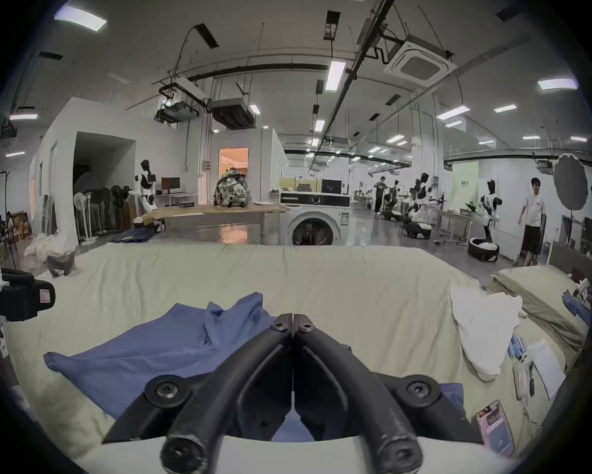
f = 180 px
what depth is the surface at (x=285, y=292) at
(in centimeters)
Somewhere near 52.5 centimeters.
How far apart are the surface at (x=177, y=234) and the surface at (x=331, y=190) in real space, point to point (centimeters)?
That's roughly 742.1 centimeters.
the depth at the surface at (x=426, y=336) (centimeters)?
Roughly 31.8 centimeters.
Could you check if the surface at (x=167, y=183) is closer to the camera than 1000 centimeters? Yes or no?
yes
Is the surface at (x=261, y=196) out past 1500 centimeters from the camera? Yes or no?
no
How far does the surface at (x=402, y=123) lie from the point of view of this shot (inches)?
I'd estimate 223.2 inches.
